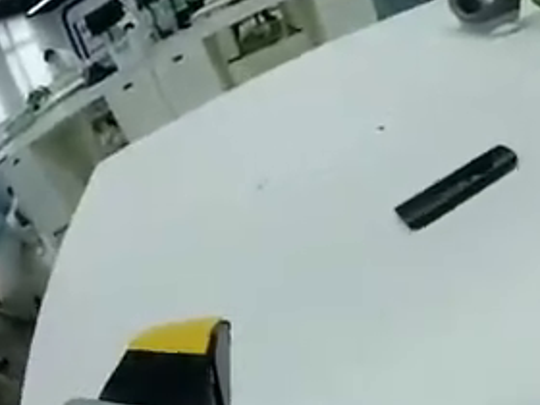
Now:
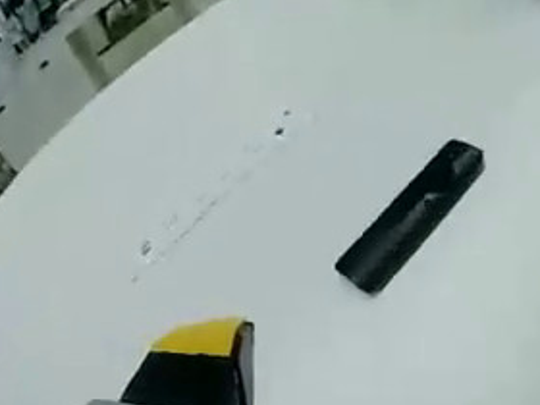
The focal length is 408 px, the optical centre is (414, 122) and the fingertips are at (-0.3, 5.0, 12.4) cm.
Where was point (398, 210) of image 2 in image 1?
[448, 183]
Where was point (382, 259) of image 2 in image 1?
[429, 210]
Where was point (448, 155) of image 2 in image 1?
[493, 154]
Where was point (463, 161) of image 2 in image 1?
[502, 160]
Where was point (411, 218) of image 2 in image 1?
[456, 189]
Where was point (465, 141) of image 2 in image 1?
[508, 147]
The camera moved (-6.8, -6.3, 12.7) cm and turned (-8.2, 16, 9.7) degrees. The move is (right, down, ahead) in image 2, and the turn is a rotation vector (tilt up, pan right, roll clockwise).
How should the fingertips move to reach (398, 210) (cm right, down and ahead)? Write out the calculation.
Same point in image 1: (448, 183)
Lens distortion: small
Without the rotation = (448, 183) rotated by (8.2, -16, -9.7) degrees = (338, 128)
Parallax in y = 128 - 210 = -82 px
Pixels from centre = 128 - 122 = 6 px
Depth = (focal length * move down - pixels from centre * move ahead) / parallax = (408 * (-6.3) - 6 * 12.7) / (-82) = (-2570.4 - 76.2) / (-82) = -2646.6 / (-82) = 32.3 cm
Right of the camera = (x - centre x) * depth / focal length = (398 - 414) * 32.3 / 408 = -1.3 cm
Down from the camera = (y - centre y) * depth / focal length = (210 - 122) * 32.3 / 408 = 7.0 cm
From the fingertips = (right, down, depth) - fingertips = (-1.3, 7.0, 32.3) - (-0.3, 5.0, 12.4) = (-1.0, 2.0, 19.9) cm
Between the fingers? no
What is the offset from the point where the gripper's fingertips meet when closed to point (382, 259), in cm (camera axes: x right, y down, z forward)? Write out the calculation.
Same point in image 1: (429, 210)
Lens distortion: small
Without the rotation = (429, 210) rotated by (8.2, -16, -9.7) degrees = (324, 158)
Parallax in y = 158 - 259 = -101 px
Pixels from centre = 158 - 122 = 36 px
Depth = (focal length * move down - pixels from centre * move ahead) / parallax = (408 * (-6.3) - 36 * 12.7) / (-101) = (-2570.4 - 457.2) / (-101) = -3027.6 / (-101) = 30.0 cm
Right of the camera ≈ -2.5 cm
Down from the camera ≈ 10.5 cm
From the fingertips = (right, down, depth) - fingertips = (-2.5, 10.5, 30.0) - (-0.3, 5.0, 12.4) = (-2.2, 5.5, 17.6) cm
Between the fingers? no
